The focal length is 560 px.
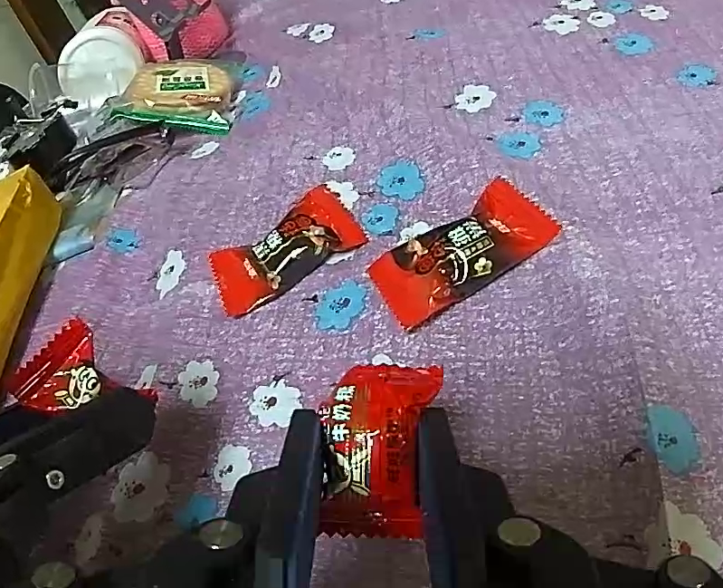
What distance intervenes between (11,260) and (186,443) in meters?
0.181

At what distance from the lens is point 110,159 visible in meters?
0.362

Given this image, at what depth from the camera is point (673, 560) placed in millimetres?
68

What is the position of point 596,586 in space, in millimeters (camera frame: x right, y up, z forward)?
(32, -41, 64)

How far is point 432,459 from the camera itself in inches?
3.96

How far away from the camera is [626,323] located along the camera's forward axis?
15.9cm

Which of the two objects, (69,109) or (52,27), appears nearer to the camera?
(69,109)

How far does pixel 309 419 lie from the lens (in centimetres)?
11.7

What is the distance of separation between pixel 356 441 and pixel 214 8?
482 millimetres

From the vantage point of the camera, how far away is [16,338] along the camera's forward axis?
281mm

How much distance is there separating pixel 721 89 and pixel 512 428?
0.198 meters

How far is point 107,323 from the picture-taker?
248 mm

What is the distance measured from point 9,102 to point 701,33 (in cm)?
158.1

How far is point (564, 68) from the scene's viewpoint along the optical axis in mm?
264

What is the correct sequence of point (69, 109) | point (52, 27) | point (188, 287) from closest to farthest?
point (188, 287) → point (69, 109) → point (52, 27)

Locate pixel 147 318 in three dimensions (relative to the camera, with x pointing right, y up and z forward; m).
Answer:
(-0.097, -0.011, 0.240)

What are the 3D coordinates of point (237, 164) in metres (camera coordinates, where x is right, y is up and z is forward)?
(-0.070, 0.073, 0.302)

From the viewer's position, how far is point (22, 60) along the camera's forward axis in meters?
1.486

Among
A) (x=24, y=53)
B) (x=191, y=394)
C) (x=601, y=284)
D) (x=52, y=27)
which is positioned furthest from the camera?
(x=24, y=53)

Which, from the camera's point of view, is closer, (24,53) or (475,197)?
(475,197)

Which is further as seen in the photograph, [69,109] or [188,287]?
[69,109]

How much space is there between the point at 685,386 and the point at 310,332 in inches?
5.11
